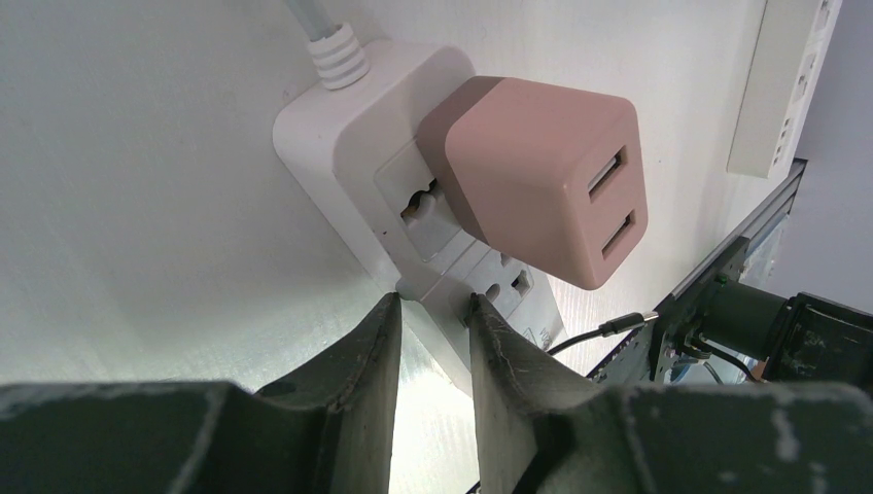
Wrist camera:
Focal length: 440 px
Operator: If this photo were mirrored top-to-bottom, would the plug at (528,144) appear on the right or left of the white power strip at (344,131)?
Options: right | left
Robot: right
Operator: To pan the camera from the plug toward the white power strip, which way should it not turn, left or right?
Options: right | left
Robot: right
